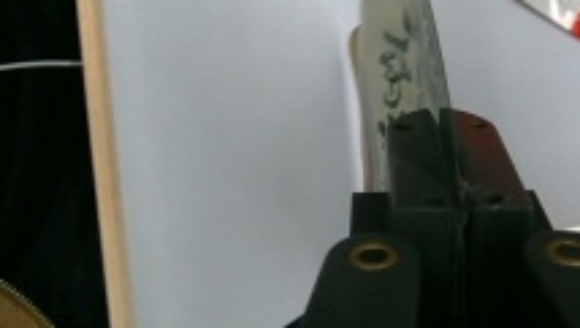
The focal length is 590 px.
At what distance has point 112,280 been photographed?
0.896 feet

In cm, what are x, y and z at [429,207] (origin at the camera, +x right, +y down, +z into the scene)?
(1.9, 0.6, 8.0)

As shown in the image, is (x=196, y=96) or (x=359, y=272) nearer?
(x=359, y=272)

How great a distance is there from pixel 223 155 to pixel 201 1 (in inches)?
2.93

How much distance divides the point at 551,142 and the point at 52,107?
0.27 metres

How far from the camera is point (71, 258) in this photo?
0.35 meters

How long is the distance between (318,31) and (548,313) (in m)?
0.23

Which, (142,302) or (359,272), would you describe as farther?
(142,302)

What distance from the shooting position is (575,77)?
26.7 centimetres

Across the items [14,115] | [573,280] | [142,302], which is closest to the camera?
[573,280]

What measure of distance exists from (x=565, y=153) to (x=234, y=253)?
0.16 metres

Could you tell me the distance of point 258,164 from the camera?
0.899 ft

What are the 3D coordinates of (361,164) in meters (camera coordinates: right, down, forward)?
(0.034, 0.000, 0.271)

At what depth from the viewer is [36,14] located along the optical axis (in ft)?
1.17

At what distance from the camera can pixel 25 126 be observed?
1.131 ft

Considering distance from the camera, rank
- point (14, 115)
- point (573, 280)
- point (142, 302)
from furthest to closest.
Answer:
1. point (14, 115)
2. point (142, 302)
3. point (573, 280)

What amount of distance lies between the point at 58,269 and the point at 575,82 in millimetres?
289

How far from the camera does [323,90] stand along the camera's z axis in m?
0.28

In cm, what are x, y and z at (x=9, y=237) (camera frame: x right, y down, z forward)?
(-14.6, 3.8, 34.4)

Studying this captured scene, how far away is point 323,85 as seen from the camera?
0.28m

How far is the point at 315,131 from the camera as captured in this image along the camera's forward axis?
0.897ft

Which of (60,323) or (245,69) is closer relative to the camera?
(245,69)

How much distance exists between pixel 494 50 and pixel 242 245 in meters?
0.15
